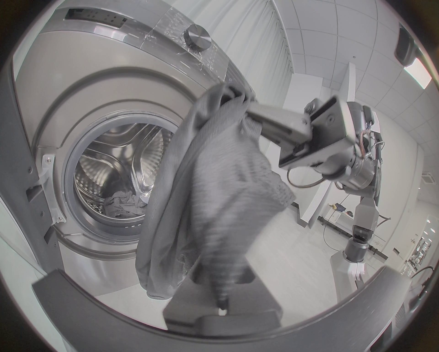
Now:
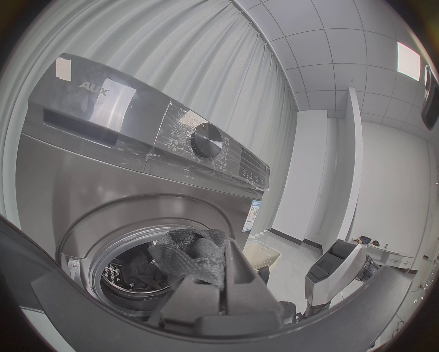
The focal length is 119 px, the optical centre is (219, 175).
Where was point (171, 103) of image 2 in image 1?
[171, 9]
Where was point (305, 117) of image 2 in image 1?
[299, 80]
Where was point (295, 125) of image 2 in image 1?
[288, 86]
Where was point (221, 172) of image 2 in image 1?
[208, 69]
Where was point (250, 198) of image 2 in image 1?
hidden
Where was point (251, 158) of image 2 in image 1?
[237, 73]
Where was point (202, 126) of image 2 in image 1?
[195, 26]
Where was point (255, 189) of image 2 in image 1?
hidden
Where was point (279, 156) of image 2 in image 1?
hidden
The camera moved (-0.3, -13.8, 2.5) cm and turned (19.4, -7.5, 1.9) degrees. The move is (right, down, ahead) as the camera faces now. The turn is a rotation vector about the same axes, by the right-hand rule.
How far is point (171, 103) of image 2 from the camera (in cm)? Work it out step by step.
In image 1: (171, 9)
Lens distortion: too large to triangulate
Depth ≈ 16.1 cm
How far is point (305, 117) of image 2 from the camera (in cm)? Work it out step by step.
In image 1: (299, 80)
Lens distortion: too large to triangulate
Depth ≈ 229.2 cm
